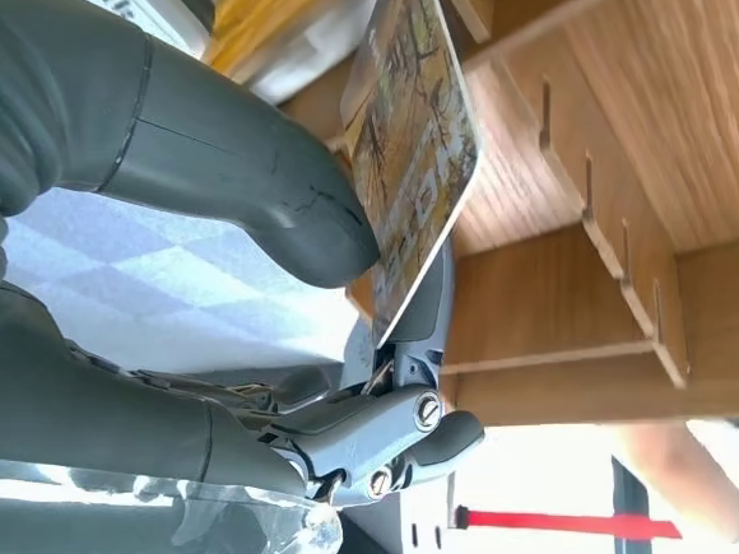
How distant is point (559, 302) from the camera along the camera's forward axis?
214mm

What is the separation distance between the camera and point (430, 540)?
3.819 feet

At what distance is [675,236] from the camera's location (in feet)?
0.656

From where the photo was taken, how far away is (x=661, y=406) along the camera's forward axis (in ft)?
0.645

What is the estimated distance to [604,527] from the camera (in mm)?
1250

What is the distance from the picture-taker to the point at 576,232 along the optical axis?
0.220 metres

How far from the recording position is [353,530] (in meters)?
1.145

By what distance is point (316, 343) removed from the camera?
316.8cm

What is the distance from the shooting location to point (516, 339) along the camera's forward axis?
0.220m

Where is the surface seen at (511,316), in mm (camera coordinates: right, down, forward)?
(59, 16, 225)

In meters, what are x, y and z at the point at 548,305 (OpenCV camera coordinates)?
(0.072, 0.011, 0.216)
